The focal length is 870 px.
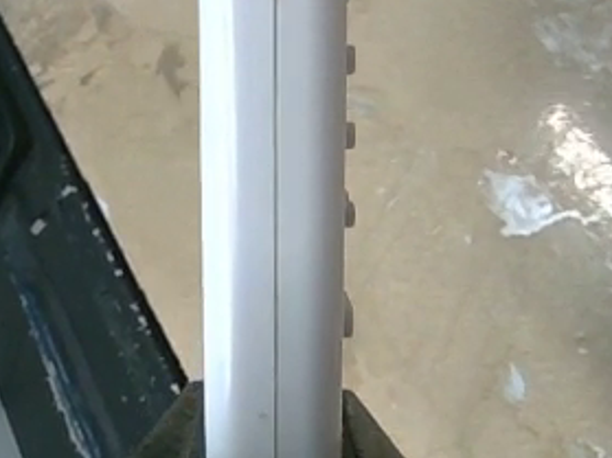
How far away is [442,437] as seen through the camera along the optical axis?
24.0 centimetres

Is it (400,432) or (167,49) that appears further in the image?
(167,49)

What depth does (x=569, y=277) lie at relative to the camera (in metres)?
0.217

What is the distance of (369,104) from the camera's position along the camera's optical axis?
26.6 centimetres

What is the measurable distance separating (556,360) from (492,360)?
0.019m

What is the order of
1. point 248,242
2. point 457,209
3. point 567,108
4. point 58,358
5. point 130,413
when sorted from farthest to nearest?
point 58,358 > point 130,413 > point 457,209 > point 567,108 > point 248,242

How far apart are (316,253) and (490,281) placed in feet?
0.476

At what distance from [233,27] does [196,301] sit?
233mm

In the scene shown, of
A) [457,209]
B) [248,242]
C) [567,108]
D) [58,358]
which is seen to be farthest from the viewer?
[58,358]

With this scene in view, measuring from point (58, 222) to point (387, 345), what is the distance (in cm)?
19.0

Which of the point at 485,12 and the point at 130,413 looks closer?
the point at 485,12

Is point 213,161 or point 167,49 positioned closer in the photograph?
point 213,161

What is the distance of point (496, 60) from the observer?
0.774 ft

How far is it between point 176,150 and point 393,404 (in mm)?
136

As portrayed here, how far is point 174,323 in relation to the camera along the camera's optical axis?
0.327 metres

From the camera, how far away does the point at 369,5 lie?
0.268m

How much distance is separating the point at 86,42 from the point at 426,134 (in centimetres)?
19.1

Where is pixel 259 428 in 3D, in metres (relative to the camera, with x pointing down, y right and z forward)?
(0.023, -0.005, 0.098)

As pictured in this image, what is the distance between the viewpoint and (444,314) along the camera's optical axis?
0.242 m

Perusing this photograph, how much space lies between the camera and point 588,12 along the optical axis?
0.717 feet

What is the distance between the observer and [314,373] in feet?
0.322

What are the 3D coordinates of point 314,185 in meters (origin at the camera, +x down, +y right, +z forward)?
(-0.005, 0.001, 0.096)

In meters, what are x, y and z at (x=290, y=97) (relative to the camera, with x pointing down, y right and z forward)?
(-0.014, -0.002, 0.094)
